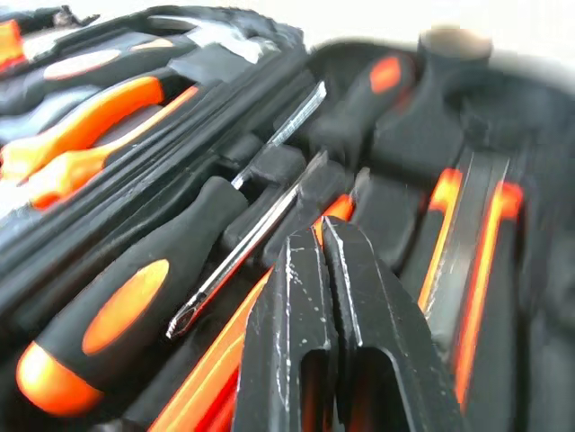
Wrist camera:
1. How far does point (453, 275) lie from the point of view of this shot, in inches?
4.2 in
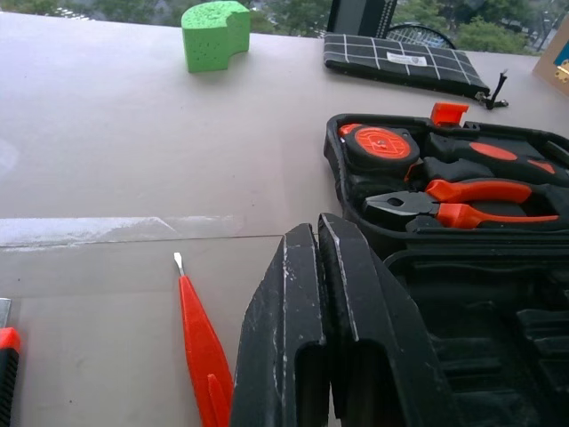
2. How far does point (153, 98) lie from the point of view of this shot, in inches?
13.7 in
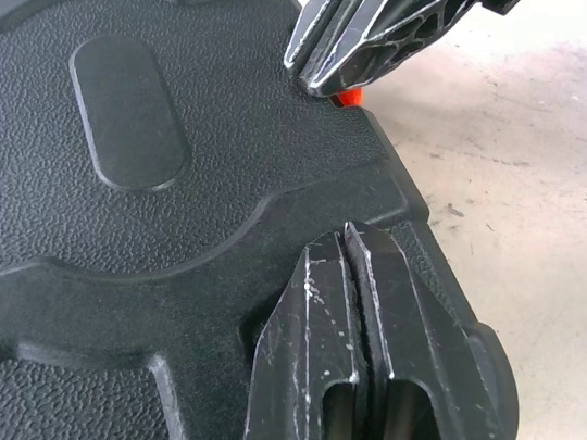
3. How far does the small orange latch at (346, 97) lie from the point of view of this shot, in inches?
5.2 in
